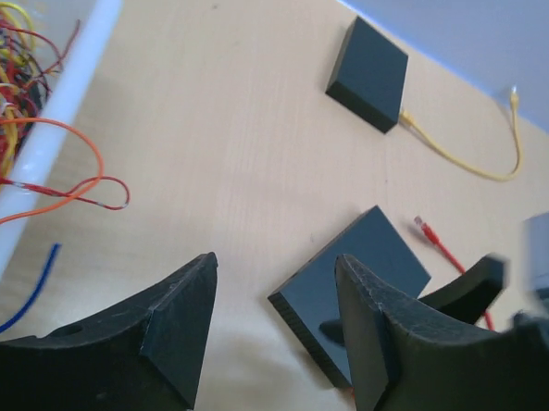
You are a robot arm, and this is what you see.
Suppose the picture were reflected as in a mirror. Where would the gripper sit relative to the black switch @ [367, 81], right or left?
right
Is the pixel column number of the white basket @ [54, 13] lower than that of the image's centre column?
yes
If this photo were rotated 90 degrees clockwise, would the white basket @ [54, 13] end up nearer the top or bottom?
top
Which side of the gripper, right or left, faces toward the black switch in the camera image?
right
